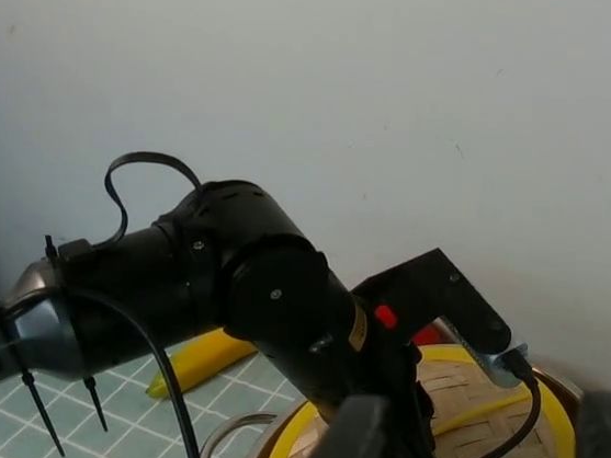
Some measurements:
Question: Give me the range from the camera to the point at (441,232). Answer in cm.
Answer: Maybe 78.7 centimeters.

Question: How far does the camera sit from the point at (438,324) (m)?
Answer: Roughly 0.615 meters.

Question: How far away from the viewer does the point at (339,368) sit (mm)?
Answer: I'd say 515 millimeters.

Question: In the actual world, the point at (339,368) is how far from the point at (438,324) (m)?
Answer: Estimated: 0.119 meters.

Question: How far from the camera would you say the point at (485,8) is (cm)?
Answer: Looks like 63.2 centimeters.

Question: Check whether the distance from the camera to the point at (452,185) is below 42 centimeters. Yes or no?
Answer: no

